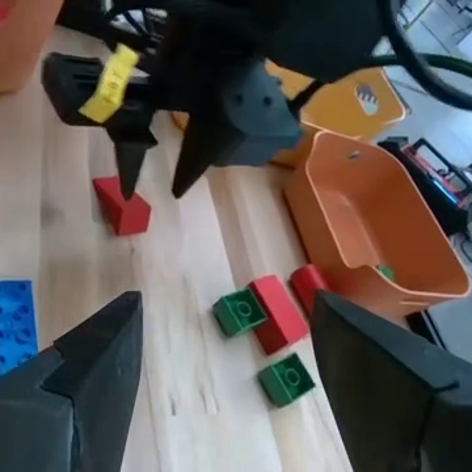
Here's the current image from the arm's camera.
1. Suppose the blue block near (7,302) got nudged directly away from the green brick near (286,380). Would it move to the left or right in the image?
left
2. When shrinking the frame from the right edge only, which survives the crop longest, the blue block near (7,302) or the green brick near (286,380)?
the blue block
